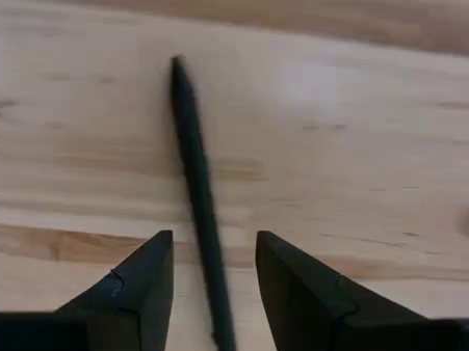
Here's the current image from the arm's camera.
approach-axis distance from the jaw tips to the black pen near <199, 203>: 3 cm
